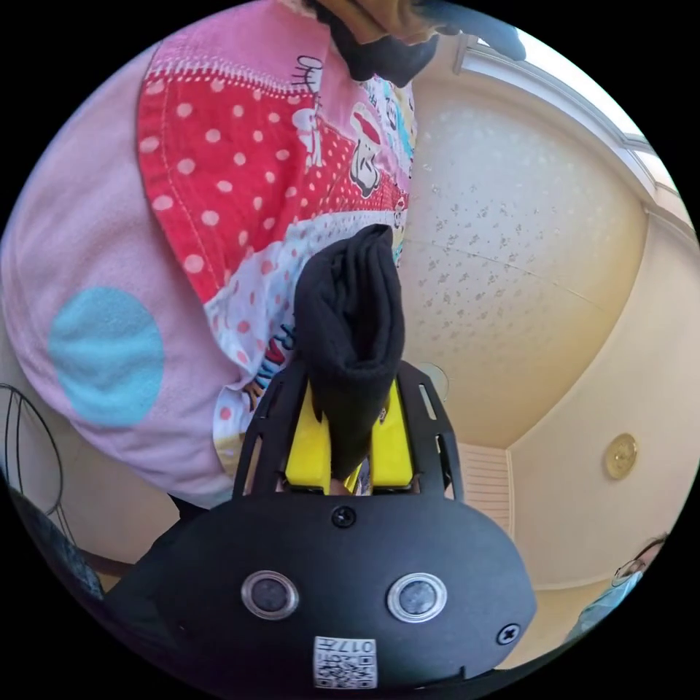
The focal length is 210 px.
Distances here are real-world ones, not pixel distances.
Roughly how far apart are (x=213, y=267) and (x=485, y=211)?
1.839 meters

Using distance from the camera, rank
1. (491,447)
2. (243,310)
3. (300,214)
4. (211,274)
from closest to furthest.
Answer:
(211,274) → (243,310) → (300,214) → (491,447)

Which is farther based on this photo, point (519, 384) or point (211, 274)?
point (519, 384)

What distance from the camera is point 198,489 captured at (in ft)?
0.464

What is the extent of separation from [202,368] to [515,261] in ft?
6.597

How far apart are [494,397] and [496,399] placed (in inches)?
2.73

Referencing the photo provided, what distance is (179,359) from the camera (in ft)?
0.325

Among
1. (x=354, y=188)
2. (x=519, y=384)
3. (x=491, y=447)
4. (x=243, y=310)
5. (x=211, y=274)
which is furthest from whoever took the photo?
(x=491, y=447)

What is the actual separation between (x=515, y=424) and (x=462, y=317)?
190.6 cm

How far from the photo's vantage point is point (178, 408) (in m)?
0.104

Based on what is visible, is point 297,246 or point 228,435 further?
point 297,246

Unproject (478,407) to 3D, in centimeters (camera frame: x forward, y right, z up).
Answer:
(220.9, 157.9, -62.0)

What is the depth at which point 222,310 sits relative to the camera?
105 millimetres

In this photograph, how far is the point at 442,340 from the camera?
1.879 meters

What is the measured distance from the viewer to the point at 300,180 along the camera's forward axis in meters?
0.152

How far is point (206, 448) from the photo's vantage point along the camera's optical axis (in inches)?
5.24

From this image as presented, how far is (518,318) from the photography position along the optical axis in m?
1.501

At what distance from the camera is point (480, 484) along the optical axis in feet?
7.318

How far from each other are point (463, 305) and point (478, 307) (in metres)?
0.148

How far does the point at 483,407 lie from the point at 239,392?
274.6 centimetres

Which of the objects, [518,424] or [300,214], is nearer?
[300,214]

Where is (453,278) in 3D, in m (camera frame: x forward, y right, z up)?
(1.525, 0.862, 0.660)

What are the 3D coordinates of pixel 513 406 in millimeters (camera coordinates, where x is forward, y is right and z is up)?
(2053, 2045, -621)
